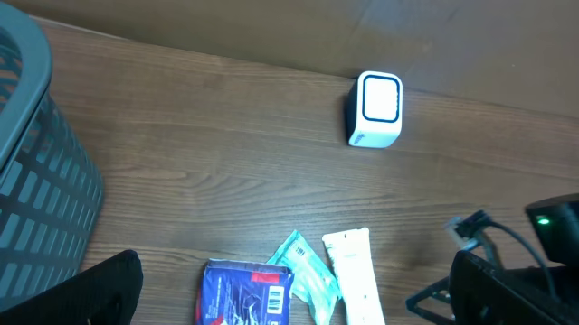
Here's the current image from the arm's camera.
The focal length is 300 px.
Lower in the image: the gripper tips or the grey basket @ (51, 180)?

The gripper tips.

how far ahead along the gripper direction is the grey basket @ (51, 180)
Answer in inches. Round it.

7 inches.

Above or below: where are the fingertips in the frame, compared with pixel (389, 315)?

Above.

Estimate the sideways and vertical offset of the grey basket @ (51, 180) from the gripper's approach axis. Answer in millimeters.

Left by 236 millimeters, down by 68 millimeters.

